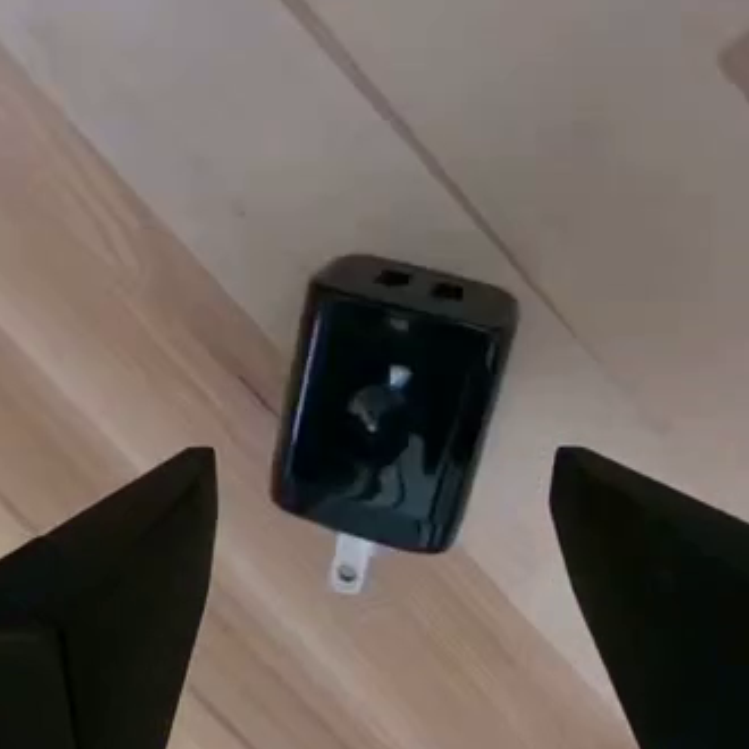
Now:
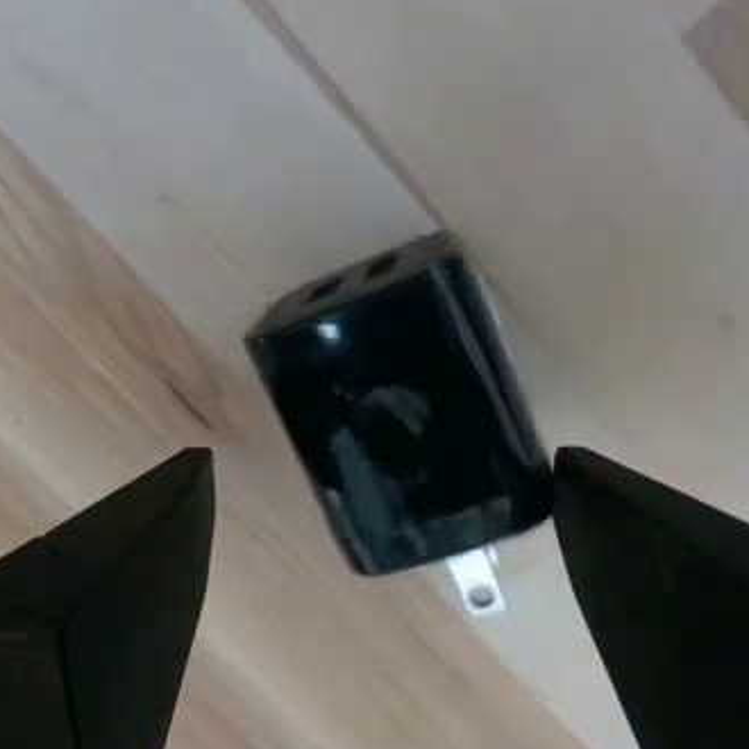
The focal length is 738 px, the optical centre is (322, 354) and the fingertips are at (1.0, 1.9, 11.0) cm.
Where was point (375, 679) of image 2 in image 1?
[425, 650]
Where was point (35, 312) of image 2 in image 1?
[127, 315]
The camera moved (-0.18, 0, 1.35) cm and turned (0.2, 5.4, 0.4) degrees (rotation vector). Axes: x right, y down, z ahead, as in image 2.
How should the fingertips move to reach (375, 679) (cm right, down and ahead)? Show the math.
Match in image 1: (425, 650)
Lens distortion: small
With the camera's turn undone = (425, 650) rotated by (-0.2, -5.4, -0.4) degrees = (357, 650)
Shift in y = 650 - 679 = -29 px
Pixels from centre = 650 - 354 = 296 px
Depth = (focal length × move down - pixels from centre × move ahead) / shift = (738 × 0 - 296 × 1.35) / (-29) = (0 - 399.6) / (-29) = -399.6 / (-29) = 13.8 cm
Right of the camera = (x - centre x) × depth / focal length = (375 - 322) × 13.8 / 738 = 1.0 cm
Down from the camera = (y - centre y) × depth / focal length = (679 - 354) × 13.8 / 738 = 6.1 cm
From the fingertips = (right, down, depth) - fingertips = (1.0, 6.1, 13.8) - (1.0, 1.9, 11.0) = (0.0, 4.2, 2.8) cm
Between the fingers? no
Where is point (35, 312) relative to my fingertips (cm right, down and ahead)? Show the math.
Match in image 1: (127, 315)
Lens distortion: small, but the shift is too small to rely on once the turn is undone
Depth ≈ 13.1 cm
Right of the camera = (x - centre x) × depth / focal length = (35 - 322) × 13.1 / 738 = -5.1 cm
Down from the camera = (y - centre y) × depth / focal length = (312 - 354) × 13.1 / 738 = -0.7 cm
From the fingertips = (right, down, depth) - fingertips = (-5.1, -0.7, 13.1) - (1.0, 1.9, 11.0) = (-6.1, -2.6, 2.1) cm
Between the fingers? no
